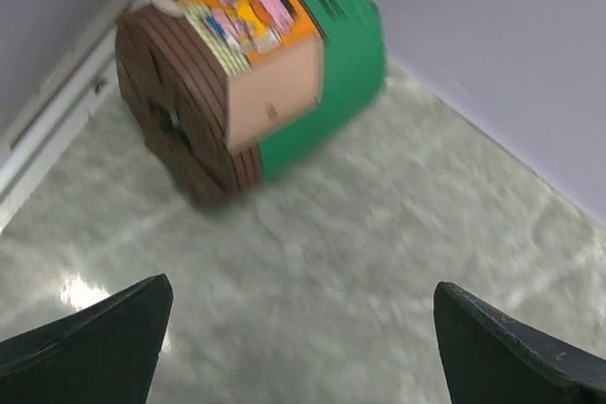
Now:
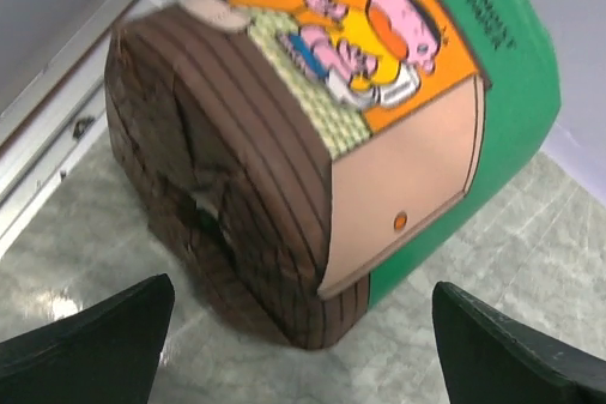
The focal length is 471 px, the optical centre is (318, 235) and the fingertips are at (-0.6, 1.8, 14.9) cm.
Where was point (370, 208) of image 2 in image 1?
[252, 105]
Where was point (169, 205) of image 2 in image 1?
[155, 122]
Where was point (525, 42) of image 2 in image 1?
[354, 17]
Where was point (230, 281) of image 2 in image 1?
[191, 163]
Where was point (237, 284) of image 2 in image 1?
[195, 163]
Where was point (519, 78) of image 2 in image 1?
[349, 37]
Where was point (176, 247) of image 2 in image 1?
[162, 154]
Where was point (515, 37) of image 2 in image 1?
[347, 14]
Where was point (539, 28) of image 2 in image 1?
[366, 8]
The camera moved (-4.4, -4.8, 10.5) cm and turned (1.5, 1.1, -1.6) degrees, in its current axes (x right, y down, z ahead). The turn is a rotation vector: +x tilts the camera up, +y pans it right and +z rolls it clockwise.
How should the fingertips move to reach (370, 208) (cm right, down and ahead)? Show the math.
In image 1: (252, 105)
Lens distortion: small
Corrected for the turn = (252, 105) rotated by (-1.5, -1.1, 1.6) degrees = (247, 116)
Parallax in x = 247 - 370 = -123 px
Pixels from centre = 247 - 318 = -71 px
Depth = (focal length · move right - pixels from centre · move ahead) / parallax = (471 · (-4.4) - (-71) · 10.5) / (-123) = (-2072.4 - (-745.5)) / (-123) = -1326.9 / (-123) = 10.8 cm
Right of the camera = (x - centre x) · depth / focal length = (370 - 318) · 10.8 / 471 = 1.2 cm
Down from the camera = (y - centre y) · depth / focal length = (208 - 235) · 10.8 / 471 = -0.6 cm
From the fingertips = (right, down, depth) - fingertips = (1.2, -0.6, 10.8) - (-0.6, 1.8, 14.9) = (1.8, -2.4, -4.1) cm
If I closed now, would that point be between the fingertips? no
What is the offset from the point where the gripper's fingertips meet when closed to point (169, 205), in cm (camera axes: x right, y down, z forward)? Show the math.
In image 1: (155, 122)
Lens distortion: small
Corrected for the turn = (155, 122) rotated by (-1.5, -1.1, 1.6) degrees = (149, 130)
Parallax in y = 130 - 205 = -75 px
Pixels from centre = 130 - 235 = -105 px
Depth = (focal length · move down - pixels from centre · move ahead) / parallax = (471 · (-4.8) - (-105) · 10.5) / (-75) = (-2260.8 - (-1102.5)) / (-75) = -1158.3 / (-75) = 15.4 cm
Right of the camera = (x - centre x) · depth / focal length = (169 - 318) · 15.4 / 471 = -4.9 cm
Down from the camera = (y - centre y) · depth / focal length = (205 - 235) · 15.4 / 471 = -1.0 cm
From the fingertips = (right, down, depth) - fingertips = (-4.9, -1.0, 15.4) - (-0.6, 1.8, 14.9) = (-4.3, -2.8, 0.5) cm
If I closed now, would that point be between the fingertips? no
